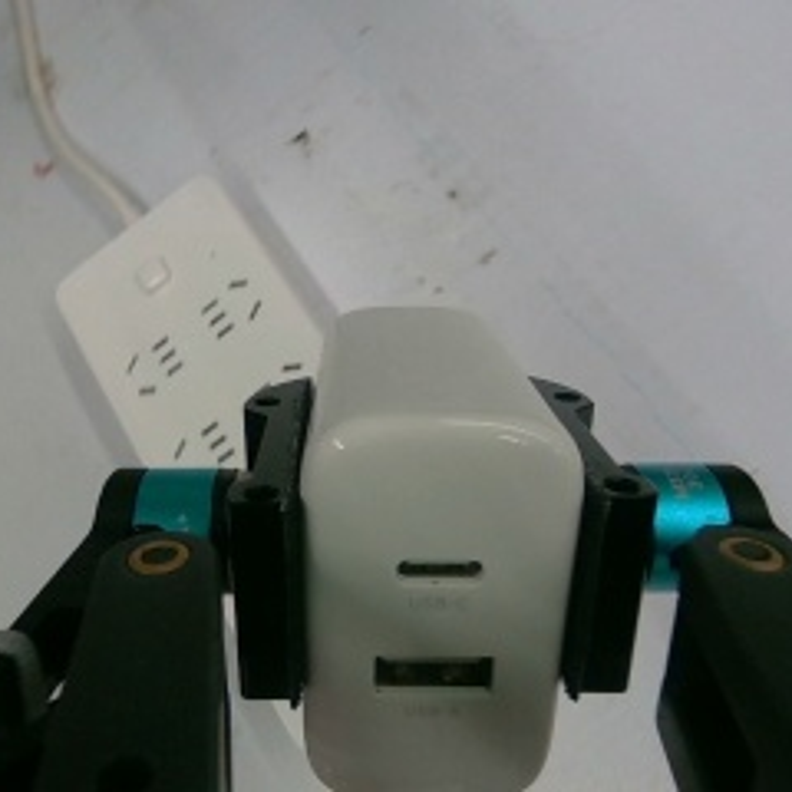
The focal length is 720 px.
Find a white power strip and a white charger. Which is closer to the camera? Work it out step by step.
White power strip: pixel (189, 321), depth: about 28.6 cm
White charger: pixel (440, 460), depth: about 7.3 cm
Compare the depths: 7.3 < 28.6
Closer: white charger
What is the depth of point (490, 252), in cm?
28.9
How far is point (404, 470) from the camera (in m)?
0.07
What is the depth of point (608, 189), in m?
0.28
